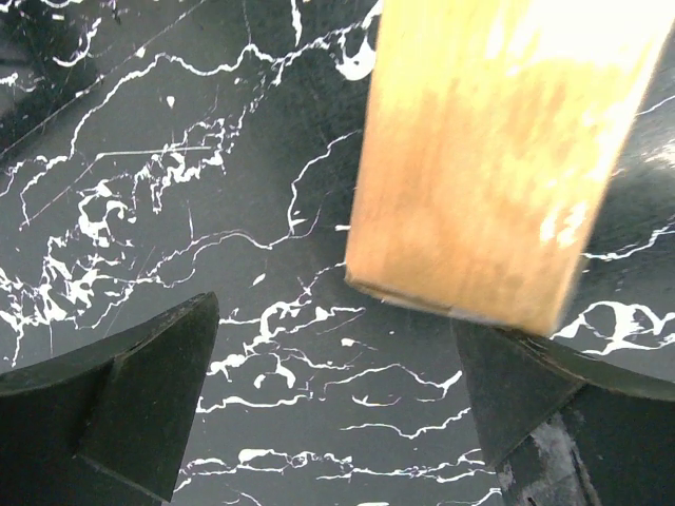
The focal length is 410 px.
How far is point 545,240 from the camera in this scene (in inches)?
3.67

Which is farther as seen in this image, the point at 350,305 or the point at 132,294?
the point at 132,294

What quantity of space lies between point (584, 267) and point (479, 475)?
0.13 metres

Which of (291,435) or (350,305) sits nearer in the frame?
(350,305)

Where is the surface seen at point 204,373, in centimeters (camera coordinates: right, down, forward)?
(-4.5, 3.9, 13.7)

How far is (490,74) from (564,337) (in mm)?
149

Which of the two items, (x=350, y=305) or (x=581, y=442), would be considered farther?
(x=350, y=305)

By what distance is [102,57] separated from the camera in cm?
21.1

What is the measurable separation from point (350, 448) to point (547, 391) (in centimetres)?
19.4

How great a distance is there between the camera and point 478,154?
8.9cm

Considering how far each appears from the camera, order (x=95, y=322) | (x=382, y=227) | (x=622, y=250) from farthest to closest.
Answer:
(x=95, y=322)
(x=622, y=250)
(x=382, y=227)

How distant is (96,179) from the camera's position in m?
0.24

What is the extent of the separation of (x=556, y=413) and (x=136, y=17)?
0.775 feet

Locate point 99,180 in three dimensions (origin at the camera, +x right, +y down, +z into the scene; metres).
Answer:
(-0.140, -0.045, 0.239)

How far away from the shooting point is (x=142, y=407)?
0.314 feet

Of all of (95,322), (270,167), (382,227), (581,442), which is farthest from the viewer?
(95,322)

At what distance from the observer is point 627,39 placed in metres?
0.07

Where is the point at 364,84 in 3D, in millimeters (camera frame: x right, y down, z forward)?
(11, -75, 178)

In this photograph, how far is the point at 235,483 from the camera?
29.5 cm

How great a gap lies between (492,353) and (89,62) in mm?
240

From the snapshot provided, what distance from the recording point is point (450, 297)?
10.4 centimetres

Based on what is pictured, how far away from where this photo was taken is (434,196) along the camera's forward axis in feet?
0.31

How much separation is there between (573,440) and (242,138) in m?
0.18
